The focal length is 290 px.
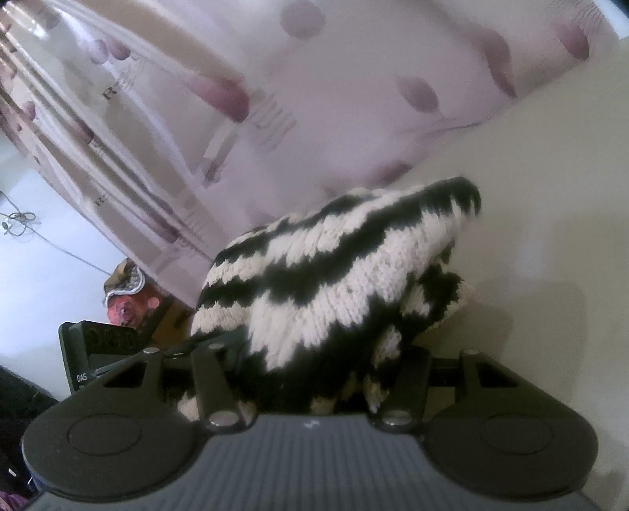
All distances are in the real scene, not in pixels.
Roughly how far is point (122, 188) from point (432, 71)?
2.884ft

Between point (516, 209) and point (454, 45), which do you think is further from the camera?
point (454, 45)

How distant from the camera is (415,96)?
401mm

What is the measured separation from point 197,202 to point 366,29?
1.944ft

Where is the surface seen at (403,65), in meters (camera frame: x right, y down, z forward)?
(0.148, -0.300, 0.368)

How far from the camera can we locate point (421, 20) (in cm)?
29.7

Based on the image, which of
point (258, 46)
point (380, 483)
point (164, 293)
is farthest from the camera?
point (164, 293)

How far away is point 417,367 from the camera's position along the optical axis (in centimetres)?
7.8

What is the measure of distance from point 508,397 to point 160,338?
114.5cm

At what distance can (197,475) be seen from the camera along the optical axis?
3.9 cm

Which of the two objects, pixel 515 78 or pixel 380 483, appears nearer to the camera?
pixel 380 483

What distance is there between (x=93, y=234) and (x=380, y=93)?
144.4 cm

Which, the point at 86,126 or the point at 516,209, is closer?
the point at 516,209

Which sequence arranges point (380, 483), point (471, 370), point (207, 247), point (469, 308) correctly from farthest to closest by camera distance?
point (207, 247), point (469, 308), point (471, 370), point (380, 483)

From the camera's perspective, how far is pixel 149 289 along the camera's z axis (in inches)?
40.88

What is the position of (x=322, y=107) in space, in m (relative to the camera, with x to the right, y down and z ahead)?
(0.024, -0.264, 0.468)

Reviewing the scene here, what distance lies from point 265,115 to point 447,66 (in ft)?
1.092

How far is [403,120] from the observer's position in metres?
0.440

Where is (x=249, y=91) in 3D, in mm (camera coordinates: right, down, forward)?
(-104, -295, 452)

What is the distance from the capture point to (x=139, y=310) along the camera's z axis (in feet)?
3.286

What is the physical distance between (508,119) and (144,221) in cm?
97.4

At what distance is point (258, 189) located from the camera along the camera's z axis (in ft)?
2.182

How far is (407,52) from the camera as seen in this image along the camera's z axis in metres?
0.348
